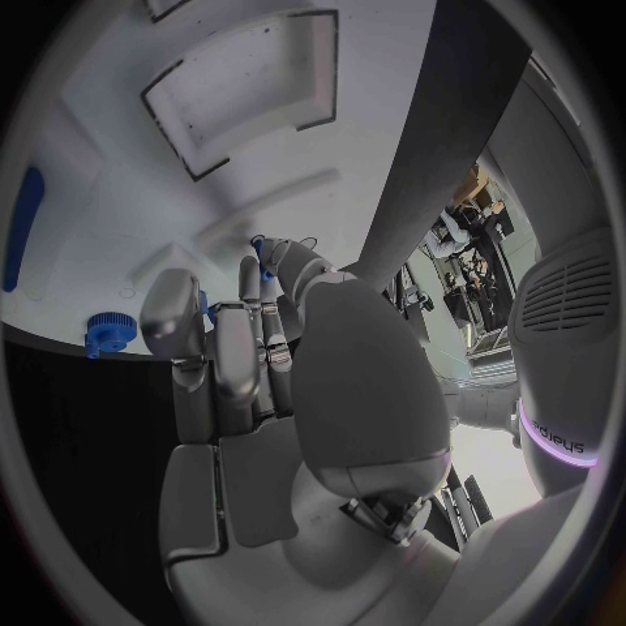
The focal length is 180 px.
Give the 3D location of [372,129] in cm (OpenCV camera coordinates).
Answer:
(4.1, -9.5, 8.6)

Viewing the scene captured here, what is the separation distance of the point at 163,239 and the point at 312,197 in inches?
4.25

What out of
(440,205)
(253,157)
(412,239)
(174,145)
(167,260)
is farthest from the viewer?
(412,239)

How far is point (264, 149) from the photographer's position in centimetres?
7.8

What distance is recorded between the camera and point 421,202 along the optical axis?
0.620ft

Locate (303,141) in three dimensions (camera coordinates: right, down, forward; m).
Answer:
(-0.003, -0.078, 0.082)

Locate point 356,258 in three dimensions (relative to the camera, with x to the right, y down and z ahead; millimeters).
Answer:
(74, -67, 262)

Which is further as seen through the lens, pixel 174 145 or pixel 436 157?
pixel 436 157

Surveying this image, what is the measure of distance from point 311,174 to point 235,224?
0.059 m

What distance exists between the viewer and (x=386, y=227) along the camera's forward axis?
0.711 feet

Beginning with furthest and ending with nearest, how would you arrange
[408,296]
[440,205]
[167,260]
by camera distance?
[408,296]
[440,205]
[167,260]

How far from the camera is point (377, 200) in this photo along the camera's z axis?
15.4cm

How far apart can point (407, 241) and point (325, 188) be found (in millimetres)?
242

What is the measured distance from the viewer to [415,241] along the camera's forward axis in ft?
0.991

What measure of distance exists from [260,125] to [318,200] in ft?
0.249

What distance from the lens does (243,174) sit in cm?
8.6

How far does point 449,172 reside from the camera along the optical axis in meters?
0.147

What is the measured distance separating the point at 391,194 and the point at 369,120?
0.093 metres

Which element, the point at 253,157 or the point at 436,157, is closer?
the point at 253,157

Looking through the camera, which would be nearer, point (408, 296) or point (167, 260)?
point (167, 260)

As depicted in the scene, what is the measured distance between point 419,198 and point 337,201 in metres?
0.131

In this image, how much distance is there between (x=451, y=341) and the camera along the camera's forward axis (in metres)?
2.490

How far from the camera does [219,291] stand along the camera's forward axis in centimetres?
17.2
